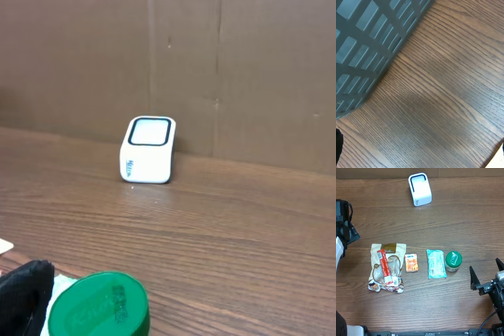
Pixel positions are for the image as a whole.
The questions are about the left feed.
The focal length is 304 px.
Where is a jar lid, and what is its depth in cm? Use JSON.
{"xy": [97, 305], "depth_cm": 20.8}
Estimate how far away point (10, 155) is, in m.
0.634
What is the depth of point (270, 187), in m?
0.546
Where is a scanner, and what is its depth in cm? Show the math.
Pixel: (148, 148)
Endpoints: (121, 147), (173, 151)
Span in the image = √((173 − 121)² + (151 − 147)²) = 52 px
Actual span ≈ 9.2 cm
Distance = focal length × actual span / span in the image = 304 × 9.2 / 52 = 53.8 cm
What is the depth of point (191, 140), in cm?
66.0
